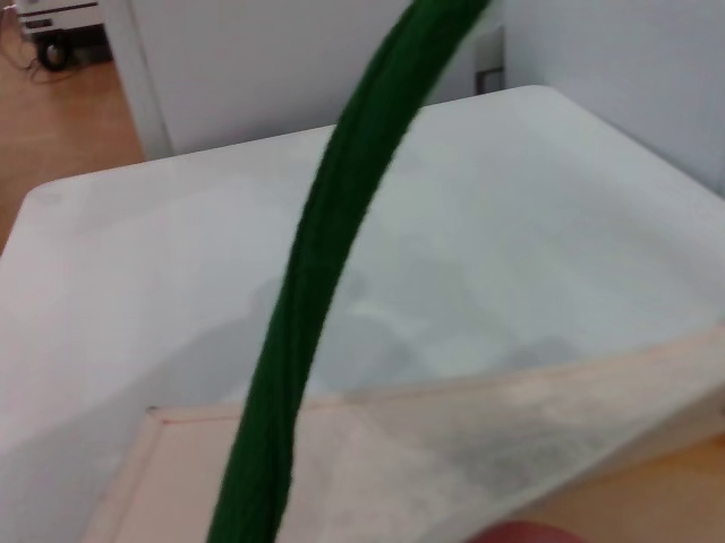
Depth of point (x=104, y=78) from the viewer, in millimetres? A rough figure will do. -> 2929 mm
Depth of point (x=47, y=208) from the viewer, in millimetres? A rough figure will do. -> 722 mm
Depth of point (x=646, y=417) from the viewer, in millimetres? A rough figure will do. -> 419 mm
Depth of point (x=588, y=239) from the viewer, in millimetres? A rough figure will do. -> 565 mm
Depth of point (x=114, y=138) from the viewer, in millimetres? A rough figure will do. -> 2386 mm
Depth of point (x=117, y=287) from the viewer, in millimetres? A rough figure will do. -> 585 mm
